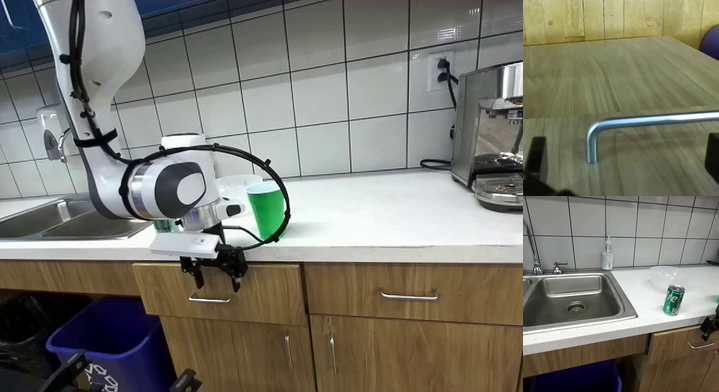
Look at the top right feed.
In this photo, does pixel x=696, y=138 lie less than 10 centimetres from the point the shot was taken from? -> Nope.
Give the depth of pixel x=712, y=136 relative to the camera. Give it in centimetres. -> Roughly 16.5 centimetres.
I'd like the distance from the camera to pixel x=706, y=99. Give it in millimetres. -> Looks like 431 millimetres.
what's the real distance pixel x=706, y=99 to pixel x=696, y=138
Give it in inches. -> They're about 7.8 inches apart.
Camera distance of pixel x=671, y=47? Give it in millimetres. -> Estimated at 714 millimetres.
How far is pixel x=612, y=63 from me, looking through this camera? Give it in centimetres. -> The depth is 60.0 centimetres.
